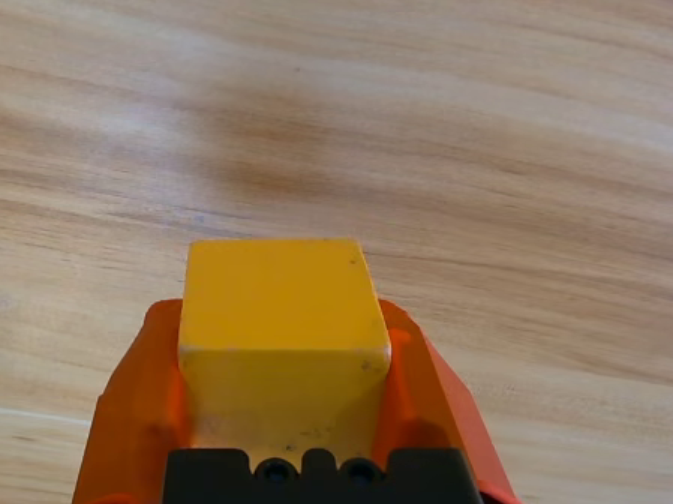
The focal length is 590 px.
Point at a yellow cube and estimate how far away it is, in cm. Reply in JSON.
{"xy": [284, 336], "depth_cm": 12.1}
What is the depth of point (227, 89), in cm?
19.2
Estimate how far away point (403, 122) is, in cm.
19.8
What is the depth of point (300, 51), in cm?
18.7
